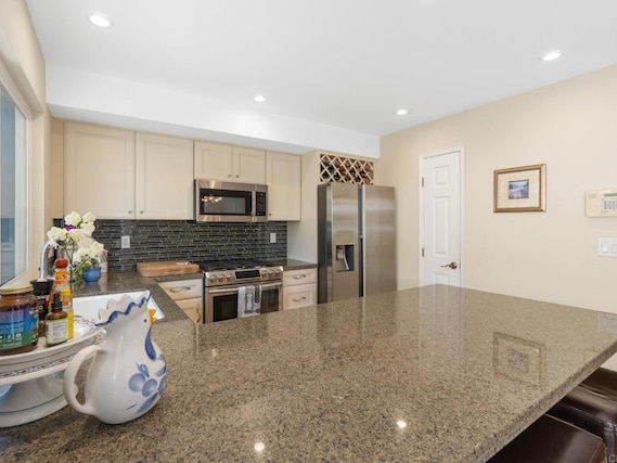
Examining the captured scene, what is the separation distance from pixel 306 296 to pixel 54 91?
272cm

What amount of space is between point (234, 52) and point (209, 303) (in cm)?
196

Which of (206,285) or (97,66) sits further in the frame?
(206,285)

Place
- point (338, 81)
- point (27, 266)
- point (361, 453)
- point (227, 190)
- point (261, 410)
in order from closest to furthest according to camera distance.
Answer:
1. point (361, 453)
2. point (261, 410)
3. point (27, 266)
4. point (338, 81)
5. point (227, 190)

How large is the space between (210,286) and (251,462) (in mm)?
2415

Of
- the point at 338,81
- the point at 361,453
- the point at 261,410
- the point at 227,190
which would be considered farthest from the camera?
the point at 227,190

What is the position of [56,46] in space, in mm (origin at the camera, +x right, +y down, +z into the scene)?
(-1552, -1143, 1949)

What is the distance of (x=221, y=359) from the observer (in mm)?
928

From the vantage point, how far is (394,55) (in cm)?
215

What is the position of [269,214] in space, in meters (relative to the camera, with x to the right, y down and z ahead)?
(-0.43, -0.19, 3.58)

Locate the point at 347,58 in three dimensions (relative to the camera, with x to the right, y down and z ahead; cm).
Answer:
(26, -115, 217)

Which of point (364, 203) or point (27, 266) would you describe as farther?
point (364, 203)

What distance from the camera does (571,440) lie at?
1.03m

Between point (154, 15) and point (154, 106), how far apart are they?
3.10 ft

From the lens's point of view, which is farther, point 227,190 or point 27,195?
point 227,190

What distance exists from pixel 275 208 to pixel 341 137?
1091 millimetres

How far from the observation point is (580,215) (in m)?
2.43

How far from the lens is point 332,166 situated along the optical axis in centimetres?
371

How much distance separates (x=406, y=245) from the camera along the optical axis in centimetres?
367

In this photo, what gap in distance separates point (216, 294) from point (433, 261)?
219cm

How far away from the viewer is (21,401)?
0.62 meters

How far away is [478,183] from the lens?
3031mm

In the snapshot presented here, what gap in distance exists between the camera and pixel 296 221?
12.8 feet
